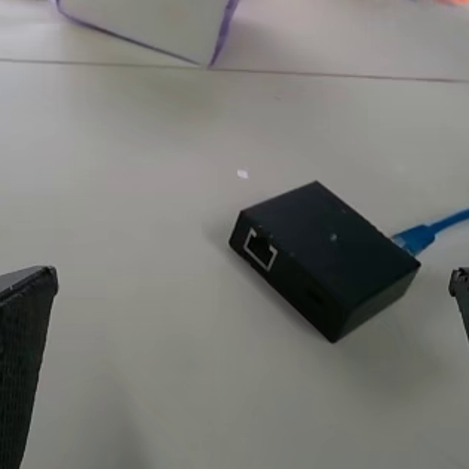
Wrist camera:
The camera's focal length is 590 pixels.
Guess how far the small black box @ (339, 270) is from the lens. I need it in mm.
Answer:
About 187 millimetres.
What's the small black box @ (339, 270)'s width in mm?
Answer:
About 53 millimetres.
